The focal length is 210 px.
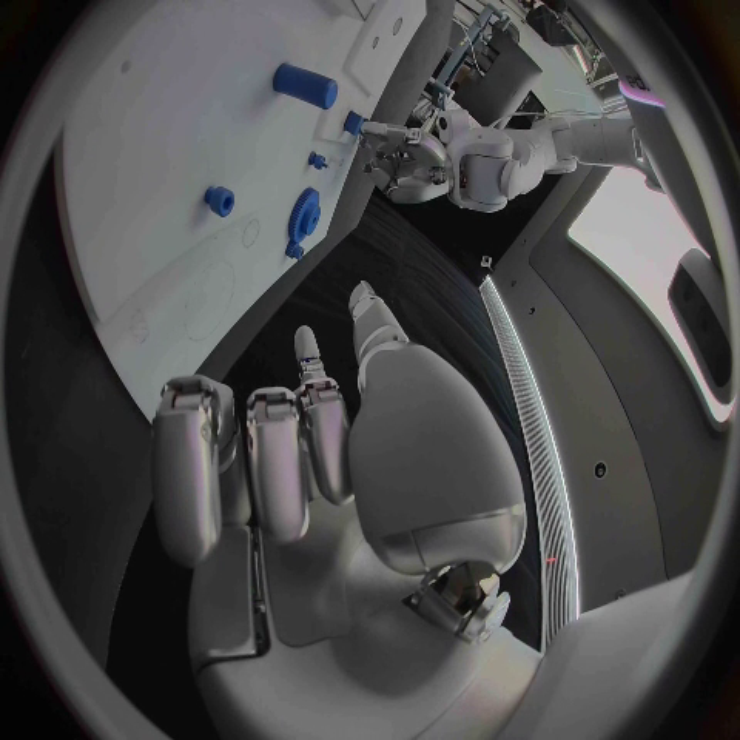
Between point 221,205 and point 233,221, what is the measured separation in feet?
0.169

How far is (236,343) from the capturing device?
0.841 ft

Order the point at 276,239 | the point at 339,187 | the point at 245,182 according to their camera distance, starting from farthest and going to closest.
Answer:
the point at 339,187 → the point at 276,239 → the point at 245,182

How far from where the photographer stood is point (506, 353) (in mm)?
1734

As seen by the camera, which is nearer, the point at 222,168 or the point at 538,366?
the point at 222,168

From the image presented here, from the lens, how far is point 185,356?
0.454 feet

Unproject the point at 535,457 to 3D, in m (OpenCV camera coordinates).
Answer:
(1.165, 0.475, 1.075)

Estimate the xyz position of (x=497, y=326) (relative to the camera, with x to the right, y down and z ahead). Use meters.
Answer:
(1.478, -0.391, 2.010)

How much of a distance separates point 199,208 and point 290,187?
0.413 ft

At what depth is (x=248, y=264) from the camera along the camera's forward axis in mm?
182

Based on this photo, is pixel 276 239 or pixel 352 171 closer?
pixel 276 239

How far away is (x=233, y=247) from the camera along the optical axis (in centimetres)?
14.4

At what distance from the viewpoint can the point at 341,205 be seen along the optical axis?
0.416 meters

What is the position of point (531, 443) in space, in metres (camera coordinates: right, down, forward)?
(1.179, 0.416, 1.149)

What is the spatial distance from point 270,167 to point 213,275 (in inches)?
3.34

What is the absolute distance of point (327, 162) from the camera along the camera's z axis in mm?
221

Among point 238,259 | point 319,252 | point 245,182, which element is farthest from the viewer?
point 319,252

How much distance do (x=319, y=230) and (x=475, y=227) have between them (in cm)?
282.1

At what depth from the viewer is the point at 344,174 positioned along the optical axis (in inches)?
11.84

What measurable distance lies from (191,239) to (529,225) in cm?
362.2

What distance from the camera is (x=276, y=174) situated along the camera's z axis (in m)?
0.143

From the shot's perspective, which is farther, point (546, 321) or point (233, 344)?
point (546, 321)

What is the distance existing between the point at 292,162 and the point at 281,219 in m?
0.056
